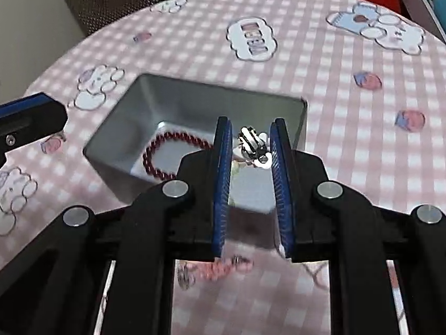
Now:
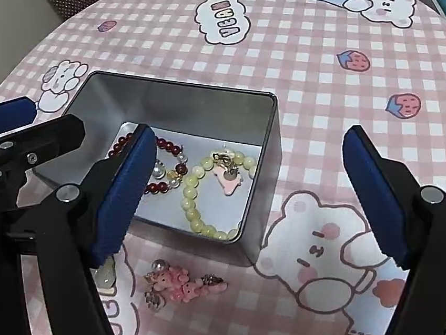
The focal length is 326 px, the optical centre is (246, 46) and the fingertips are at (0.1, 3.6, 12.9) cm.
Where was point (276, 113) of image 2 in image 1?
[306, 114]
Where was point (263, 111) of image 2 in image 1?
[294, 115]
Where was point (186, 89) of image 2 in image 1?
[225, 93]
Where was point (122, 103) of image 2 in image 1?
[161, 105]
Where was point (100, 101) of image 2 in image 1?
[144, 101]
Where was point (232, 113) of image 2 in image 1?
[265, 116]
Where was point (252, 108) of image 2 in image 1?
[284, 111]
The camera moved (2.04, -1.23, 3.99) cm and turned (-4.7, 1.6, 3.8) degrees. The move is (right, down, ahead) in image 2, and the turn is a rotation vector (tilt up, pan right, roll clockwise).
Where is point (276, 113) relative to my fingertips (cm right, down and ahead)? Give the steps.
Match in image 1: (306, 114)
Lens distortion: small
Without the rotation = (306, 114) rotated by (4.7, -1.6, -3.8) degrees = (299, 83)
Disparity in y = 83 − 113 = -30 px
Pixels from centre = 83 − 46 = 37 px
Depth = (focal length × move down − pixels from centre × move ahead) ÷ disparity = (326 × (-1.23) − 37 × 3.99) ÷ (-30) = (-400.98 − 147.63) ÷ (-30) = -548.61 ÷ (-30) = 18.3 cm
Right of the camera = (x − centre x) × depth ÷ focal length = (276 − 246) × 18.3 ÷ 326 = 1.7 cm
Down from the camera = (y − centre y) × depth ÷ focal length = (113 − 46) × 18.3 ÷ 326 = 3.8 cm
Offset = (right, down, depth) − fingertips = (1.7, 3.8, 18.3) − (0.1, 3.6, 12.9) = (1.6, 0.2, 5.4) cm
Would closing now pinch that exact spot? no
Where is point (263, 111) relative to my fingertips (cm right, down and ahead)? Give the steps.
Match in image 1: (294, 115)
Lens distortion: small
Without the rotation = (294, 115) rotated by (4.7, -1.6, -3.8) degrees = (288, 84)
Disparity in y = 84 − 111 = -27 px
Pixels from centre = 84 − 46 = 38 px
Depth = (focal length × move down − pixels from centre × move ahead) ÷ disparity = (326 × (-1.23) − 38 × 3.99) ÷ (-27) = (-400.98 − 151.62) ÷ (-27) = -552.6 ÷ (-27) = 20.5 cm
Right of the camera = (x − centre x) × depth ÷ focal length = (263 − 246) × 20.5 ÷ 326 = 1.1 cm
Down from the camera = (y − centre y) × depth ÷ focal length = (111 − 46) × 20.5 ÷ 326 = 4.1 cm
Offset = (right, down, depth) − fingertips = (1.1, 4.1, 20.5) − (0.1, 3.6, 12.9) = (1.0, 0.5, 7.6) cm
Would closing now pinch that exact spot? no
